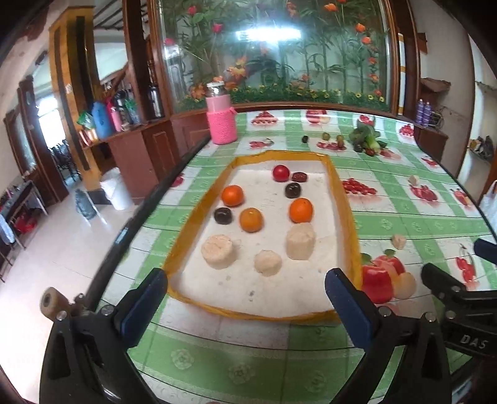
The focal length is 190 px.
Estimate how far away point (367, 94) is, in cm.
100.8
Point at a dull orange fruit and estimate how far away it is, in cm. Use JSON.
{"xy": [301, 211], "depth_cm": 23.9}
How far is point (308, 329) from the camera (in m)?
0.148
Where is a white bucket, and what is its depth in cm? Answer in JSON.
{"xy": [111, 183], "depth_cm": 146.8}
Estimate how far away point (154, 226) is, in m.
0.281
